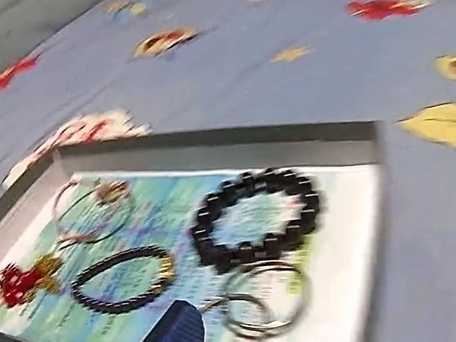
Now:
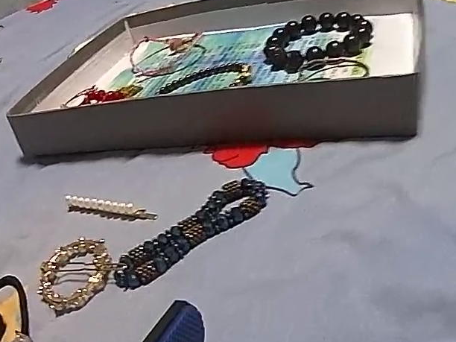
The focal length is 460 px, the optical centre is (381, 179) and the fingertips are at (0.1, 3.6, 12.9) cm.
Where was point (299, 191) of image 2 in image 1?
out of view
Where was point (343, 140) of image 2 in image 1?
out of view
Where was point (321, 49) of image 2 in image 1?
[254, 245]
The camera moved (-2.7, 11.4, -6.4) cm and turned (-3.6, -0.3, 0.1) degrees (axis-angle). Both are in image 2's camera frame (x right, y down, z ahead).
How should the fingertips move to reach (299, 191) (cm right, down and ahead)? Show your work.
Same point in image 1: out of view, so can't triangulate
Depth ≈ 20.8 cm
Right of the camera = (x - centre x) * depth / focal length = (299 - 381) * 20.8 / 460 = -3.7 cm
Down from the camera = (y - centre y) * depth / focal length = (191 - 179) * 20.8 / 460 = 0.5 cm
From the fingertips = (right, down, depth) - fingertips = (-3.7, 0.5, 20.8) - (0.1, 3.6, 12.9) = (-3.8, -3.1, 7.9) cm
Is that point where the fingertips would close? no
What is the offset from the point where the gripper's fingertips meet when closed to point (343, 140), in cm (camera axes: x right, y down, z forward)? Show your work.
Same point in image 1: out of view, so can't triangulate
Depth ≈ 23.8 cm
Right of the camera = (x - centre x) * depth / focal length = (343 - 381) * 23.8 / 460 = -2.0 cm
Down from the camera = (y - centre y) * depth / focal length = (140 - 179) * 23.8 / 460 = -2.0 cm
From the fingertips = (right, down, depth) - fingertips = (-2.0, -2.0, 23.8) - (0.1, 3.6, 12.9) = (-2.1, -5.6, 10.9) cm
Is that point where the fingertips would close? no
